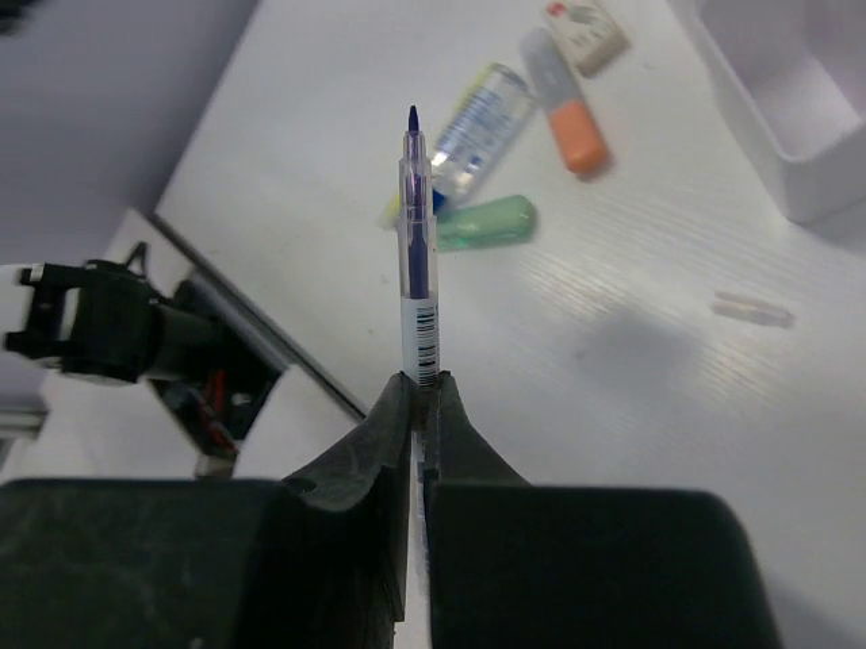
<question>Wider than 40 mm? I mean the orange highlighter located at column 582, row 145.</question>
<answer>No</answer>
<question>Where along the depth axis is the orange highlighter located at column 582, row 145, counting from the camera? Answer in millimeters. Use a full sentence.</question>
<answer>By my estimate, the orange highlighter located at column 582, row 145 is 310 mm from the camera.</answer>
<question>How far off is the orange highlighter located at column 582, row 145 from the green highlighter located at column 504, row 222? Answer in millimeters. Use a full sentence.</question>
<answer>The Euclidean distance from the green highlighter located at column 504, row 222 to the orange highlighter located at column 582, row 145 measures 64 mm.</answer>
